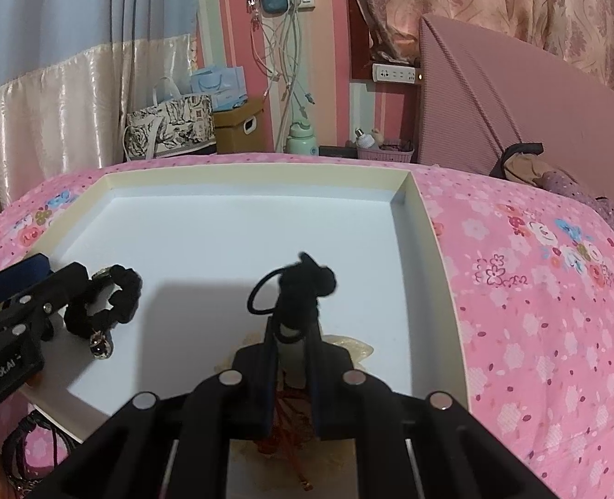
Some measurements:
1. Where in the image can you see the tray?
<428, 224>
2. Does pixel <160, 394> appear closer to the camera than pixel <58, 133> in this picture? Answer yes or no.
yes
